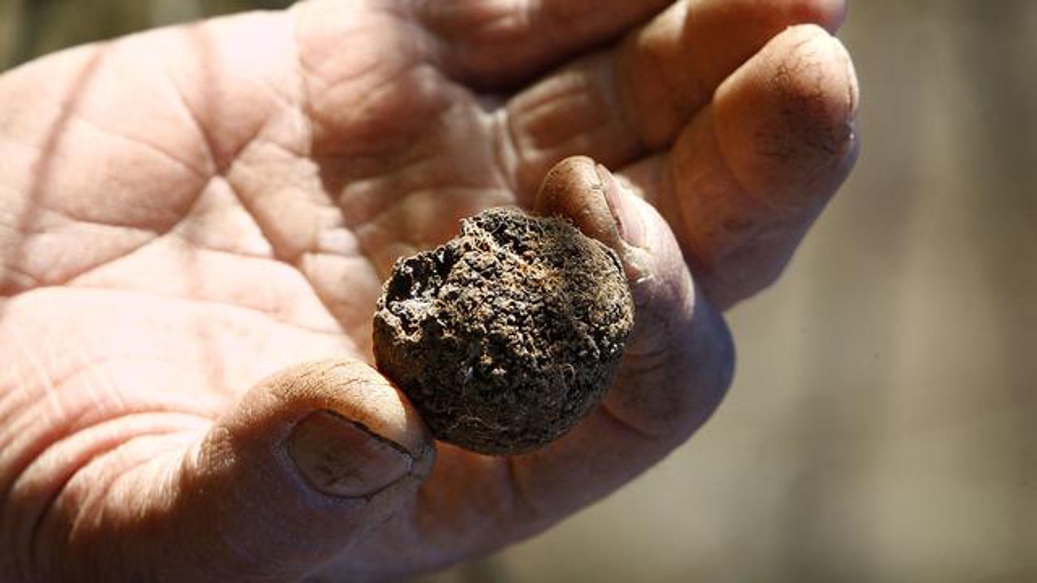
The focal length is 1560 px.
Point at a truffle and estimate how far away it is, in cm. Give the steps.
Location: (504, 331)
Edges: (394, 379), (624, 276)
Size in pixels = √((624 − 394)² + (379 − 276)²) = 252 px
Real size ≈ 3.3 cm
Distance from the camera = focal length × real size / size in pixels = 1560 × 3.3 / 252 = 20.4 cm
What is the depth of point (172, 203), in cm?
26.2
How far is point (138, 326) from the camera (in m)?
0.242
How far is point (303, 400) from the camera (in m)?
0.197
